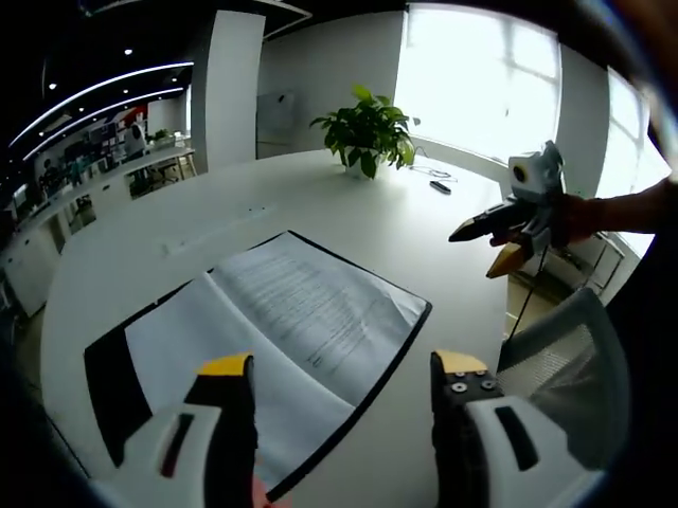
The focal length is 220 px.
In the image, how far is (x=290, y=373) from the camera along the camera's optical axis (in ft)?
0.684

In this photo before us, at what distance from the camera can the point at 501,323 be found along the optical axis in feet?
0.940

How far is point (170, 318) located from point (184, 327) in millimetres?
36

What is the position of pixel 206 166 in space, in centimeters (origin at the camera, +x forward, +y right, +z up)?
(223.2, -167.4, 107.4)

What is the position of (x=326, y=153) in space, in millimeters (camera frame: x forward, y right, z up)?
(1242, -91, 597)

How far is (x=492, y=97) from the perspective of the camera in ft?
4.668

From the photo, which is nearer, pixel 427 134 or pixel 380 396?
pixel 380 396

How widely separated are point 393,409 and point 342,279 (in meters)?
0.202

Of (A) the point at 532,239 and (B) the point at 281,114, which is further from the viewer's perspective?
(B) the point at 281,114

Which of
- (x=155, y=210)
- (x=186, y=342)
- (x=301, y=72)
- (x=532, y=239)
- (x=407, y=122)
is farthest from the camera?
(x=301, y=72)

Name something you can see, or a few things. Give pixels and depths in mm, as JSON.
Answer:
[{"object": "folder", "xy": [298, 307], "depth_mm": 283}]

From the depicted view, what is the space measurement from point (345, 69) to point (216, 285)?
9.561 ft

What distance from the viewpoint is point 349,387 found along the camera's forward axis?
0.659 feet

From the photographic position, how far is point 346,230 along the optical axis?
48.5 centimetres

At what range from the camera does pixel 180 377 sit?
0.583ft

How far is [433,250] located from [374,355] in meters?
0.293

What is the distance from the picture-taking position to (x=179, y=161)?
264.4 centimetres

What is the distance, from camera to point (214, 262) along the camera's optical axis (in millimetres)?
356
